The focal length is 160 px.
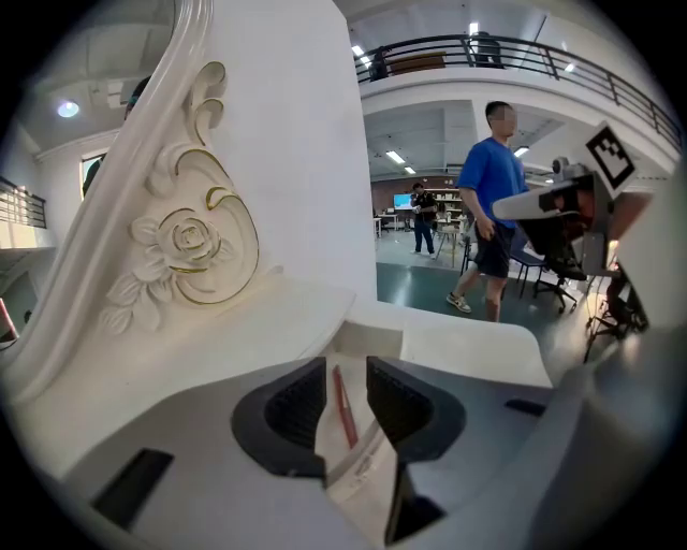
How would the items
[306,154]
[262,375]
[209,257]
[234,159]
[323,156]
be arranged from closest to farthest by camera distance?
[262,375] < [209,257] < [234,159] < [306,154] < [323,156]

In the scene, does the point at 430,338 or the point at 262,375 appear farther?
the point at 430,338

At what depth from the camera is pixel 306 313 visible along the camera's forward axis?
0.546 feet

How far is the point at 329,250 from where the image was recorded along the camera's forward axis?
0.41 meters

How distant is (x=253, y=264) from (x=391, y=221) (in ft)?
16.12

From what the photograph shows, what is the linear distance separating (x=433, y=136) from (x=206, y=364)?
4409 millimetres

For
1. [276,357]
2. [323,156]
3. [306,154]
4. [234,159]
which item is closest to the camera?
[276,357]

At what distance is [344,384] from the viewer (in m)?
0.17

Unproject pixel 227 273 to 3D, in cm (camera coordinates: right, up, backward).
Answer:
(-14.4, 0.2, -16.8)

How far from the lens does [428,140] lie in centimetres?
274.4

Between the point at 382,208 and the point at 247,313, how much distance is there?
16.633 feet

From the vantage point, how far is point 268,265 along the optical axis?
224 mm

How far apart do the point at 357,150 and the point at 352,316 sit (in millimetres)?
593

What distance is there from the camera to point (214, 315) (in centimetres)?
15.9

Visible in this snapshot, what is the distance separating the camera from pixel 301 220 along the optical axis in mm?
322

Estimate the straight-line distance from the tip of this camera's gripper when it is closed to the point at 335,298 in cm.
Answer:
8.8

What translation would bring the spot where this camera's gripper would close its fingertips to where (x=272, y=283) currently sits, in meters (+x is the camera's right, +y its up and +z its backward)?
(-0.120, 0.042, -0.120)

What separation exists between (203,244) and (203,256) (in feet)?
0.04

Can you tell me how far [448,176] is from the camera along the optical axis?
378.5 cm

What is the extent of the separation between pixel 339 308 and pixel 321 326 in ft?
0.10

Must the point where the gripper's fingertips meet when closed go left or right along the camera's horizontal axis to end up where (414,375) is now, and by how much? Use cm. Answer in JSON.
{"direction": "right", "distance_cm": 2.7}

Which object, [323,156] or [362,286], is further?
[362,286]

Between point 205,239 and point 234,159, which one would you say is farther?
point 234,159

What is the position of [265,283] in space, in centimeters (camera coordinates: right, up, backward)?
(-11.8, -1.1, -21.9)

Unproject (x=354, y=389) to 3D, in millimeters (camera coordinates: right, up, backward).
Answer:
(9, -129, -159)

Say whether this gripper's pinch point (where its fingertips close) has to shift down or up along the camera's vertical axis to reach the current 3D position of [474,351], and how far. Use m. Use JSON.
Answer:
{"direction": "down", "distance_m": 0.055}

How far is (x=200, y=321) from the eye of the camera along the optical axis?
145 mm
